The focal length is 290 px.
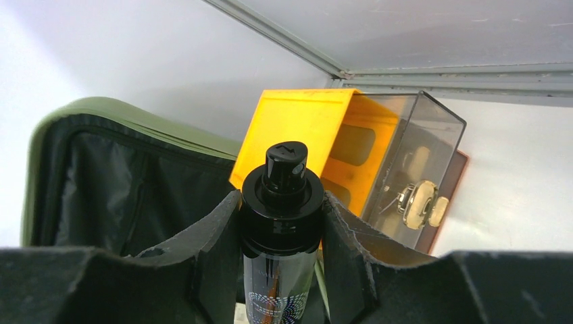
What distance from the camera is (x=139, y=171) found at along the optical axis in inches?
19.13

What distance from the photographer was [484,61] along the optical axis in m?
0.442

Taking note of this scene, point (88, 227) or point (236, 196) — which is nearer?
point (236, 196)

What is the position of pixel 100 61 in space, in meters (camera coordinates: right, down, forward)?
(-0.360, -0.199, 0.564)

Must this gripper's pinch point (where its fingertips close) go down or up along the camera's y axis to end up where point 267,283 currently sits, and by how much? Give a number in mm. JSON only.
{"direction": "down", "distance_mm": 37}

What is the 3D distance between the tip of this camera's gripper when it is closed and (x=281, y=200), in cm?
3.7

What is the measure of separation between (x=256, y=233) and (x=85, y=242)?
22.62 inches

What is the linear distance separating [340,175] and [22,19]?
607 millimetres

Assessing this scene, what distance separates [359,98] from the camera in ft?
0.954

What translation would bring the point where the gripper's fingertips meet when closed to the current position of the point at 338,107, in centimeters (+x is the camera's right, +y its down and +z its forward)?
(5.5, -7.2, 14.0)

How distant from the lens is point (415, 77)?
0.550 metres

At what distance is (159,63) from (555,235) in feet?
2.234

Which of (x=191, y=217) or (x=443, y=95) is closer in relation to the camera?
(x=443, y=95)

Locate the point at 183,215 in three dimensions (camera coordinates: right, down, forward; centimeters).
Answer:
(-19.6, 10.2, 56.3)

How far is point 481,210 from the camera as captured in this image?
1.173ft

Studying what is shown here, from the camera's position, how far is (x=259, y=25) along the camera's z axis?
2.127ft

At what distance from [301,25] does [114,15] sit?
0.364 metres

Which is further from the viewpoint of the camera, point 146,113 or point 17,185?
point 17,185

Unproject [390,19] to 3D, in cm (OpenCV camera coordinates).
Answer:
(16.0, -21.6, 43.7)

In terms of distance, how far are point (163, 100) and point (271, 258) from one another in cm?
59.4

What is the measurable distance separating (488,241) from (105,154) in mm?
553

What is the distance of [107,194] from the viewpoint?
1.657 ft

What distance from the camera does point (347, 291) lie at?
72 mm

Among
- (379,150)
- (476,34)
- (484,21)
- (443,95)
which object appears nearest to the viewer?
(379,150)

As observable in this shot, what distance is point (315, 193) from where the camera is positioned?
0.395 ft

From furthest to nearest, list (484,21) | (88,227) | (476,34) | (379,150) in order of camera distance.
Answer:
(88,227) > (476,34) > (484,21) > (379,150)

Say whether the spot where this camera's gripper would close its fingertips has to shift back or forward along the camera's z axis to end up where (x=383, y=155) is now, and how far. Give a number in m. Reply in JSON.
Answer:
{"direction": "forward", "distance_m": 0.163}
